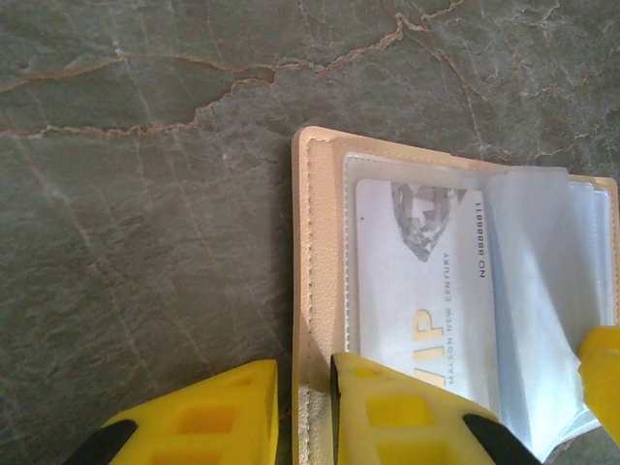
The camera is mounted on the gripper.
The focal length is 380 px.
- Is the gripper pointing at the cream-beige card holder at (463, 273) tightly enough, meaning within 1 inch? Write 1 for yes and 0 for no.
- 0
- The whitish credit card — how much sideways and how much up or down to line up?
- 1.3 inches right, then 0.2 inches up
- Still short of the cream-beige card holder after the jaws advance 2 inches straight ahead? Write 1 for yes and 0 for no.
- 0
